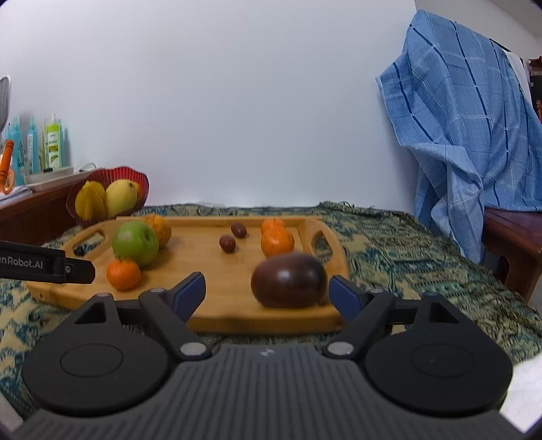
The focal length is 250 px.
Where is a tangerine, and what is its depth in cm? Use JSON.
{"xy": [123, 274], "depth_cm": 22.9}
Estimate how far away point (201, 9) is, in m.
0.563
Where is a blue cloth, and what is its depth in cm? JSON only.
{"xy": [456, 106], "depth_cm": 45.7}
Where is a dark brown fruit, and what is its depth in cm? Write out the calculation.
Pixel: (287, 280)
Opposite edges: (288, 253), (288, 307)
Size in the image = 307 - 253 = 54 px
Actual size ≈ 4.4 cm
Depth = focal length · actual size / size in the image = 250 · 4.4 / 54 = 20.4 cm
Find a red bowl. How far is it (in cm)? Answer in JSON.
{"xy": [106, 177], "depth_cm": 59.2}
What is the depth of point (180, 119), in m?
0.666
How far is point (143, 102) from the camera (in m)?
0.649
